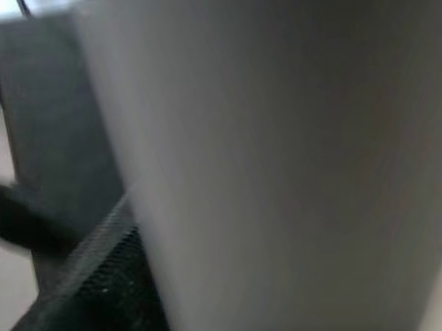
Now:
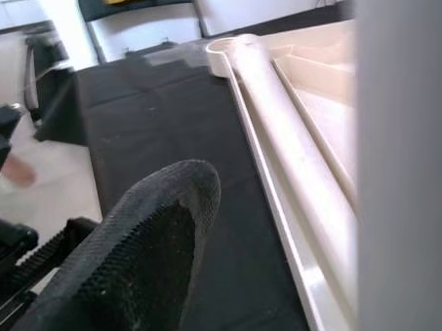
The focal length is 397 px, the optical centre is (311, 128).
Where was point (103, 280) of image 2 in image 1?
on the gripper
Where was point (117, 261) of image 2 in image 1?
on the gripper
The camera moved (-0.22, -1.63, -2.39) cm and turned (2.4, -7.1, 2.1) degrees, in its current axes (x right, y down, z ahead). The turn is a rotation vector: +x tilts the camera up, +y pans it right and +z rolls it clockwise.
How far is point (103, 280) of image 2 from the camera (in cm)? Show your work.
Match in image 1: it moves with the camera, so can't triangulate
Depth ≈ 5.9 cm
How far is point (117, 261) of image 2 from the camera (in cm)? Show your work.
Match in image 1: it moves with the camera, so can't triangulate
Depth ≈ 6.2 cm
